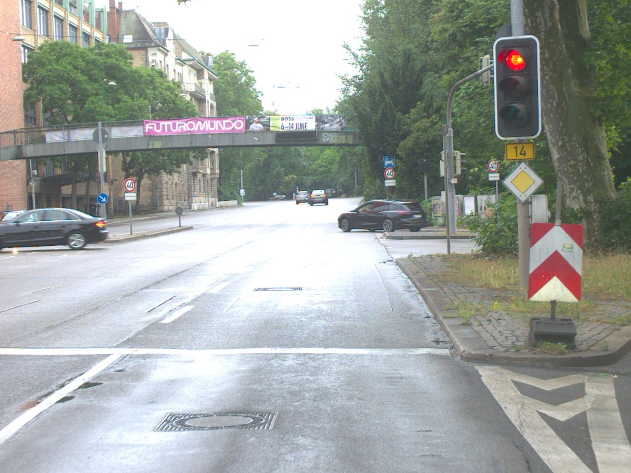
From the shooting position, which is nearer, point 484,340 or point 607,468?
point 607,468

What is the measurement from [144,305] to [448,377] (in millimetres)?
9154

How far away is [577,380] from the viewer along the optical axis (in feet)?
39.6

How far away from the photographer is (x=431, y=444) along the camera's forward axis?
8.85m

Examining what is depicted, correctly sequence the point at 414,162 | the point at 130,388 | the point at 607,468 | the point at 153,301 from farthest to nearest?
the point at 414,162 → the point at 153,301 → the point at 130,388 → the point at 607,468

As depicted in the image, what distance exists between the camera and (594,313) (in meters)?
16.7

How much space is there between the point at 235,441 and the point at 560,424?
8.09 feet

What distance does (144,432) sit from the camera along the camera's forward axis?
30.2 feet

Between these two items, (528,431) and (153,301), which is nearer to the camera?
(528,431)

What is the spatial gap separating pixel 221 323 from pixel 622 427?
823 cm

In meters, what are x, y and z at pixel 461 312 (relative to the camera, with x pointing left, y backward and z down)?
(-1.79, -17.23, 0.93)

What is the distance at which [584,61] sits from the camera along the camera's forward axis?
31567mm

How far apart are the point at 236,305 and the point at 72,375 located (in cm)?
808

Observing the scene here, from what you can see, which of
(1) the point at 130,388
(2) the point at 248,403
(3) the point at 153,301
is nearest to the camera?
(2) the point at 248,403

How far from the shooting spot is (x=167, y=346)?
48.0 feet

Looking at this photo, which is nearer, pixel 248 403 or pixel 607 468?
pixel 607 468

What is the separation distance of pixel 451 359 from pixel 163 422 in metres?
4.47

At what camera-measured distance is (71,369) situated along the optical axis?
12.7 metres

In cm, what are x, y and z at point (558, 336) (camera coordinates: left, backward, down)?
(-227, -1315, 93)

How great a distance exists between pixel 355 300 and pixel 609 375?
858 centimetres

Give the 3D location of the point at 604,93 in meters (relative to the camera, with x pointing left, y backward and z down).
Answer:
(-6.48, -31.58, -3.18)

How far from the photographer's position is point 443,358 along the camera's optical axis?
13.3 metres

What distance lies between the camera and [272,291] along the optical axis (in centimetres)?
2290
